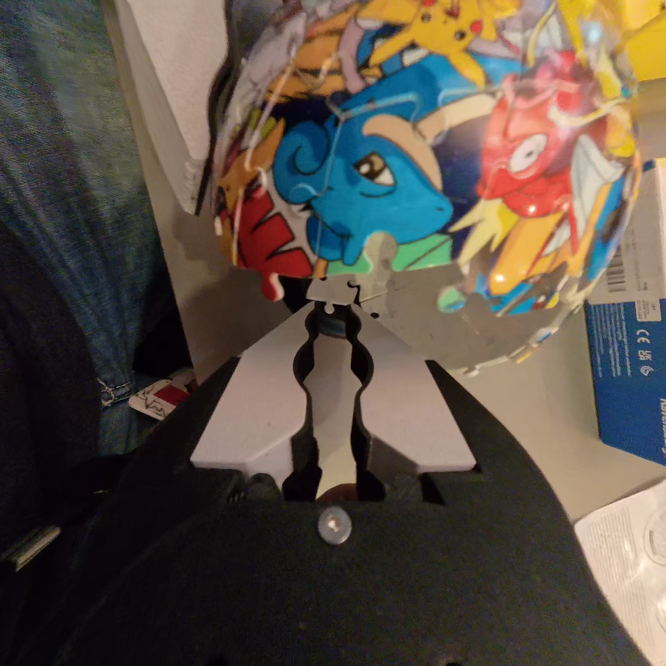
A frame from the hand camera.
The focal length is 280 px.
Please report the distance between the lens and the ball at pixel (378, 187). 4.8 cm
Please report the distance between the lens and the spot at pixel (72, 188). 16.6 cm
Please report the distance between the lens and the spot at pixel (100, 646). 3.7 cm
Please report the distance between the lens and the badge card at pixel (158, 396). 21.5 cm
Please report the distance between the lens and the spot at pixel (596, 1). 4.9 cm
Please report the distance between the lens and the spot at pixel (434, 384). 8.5 cm
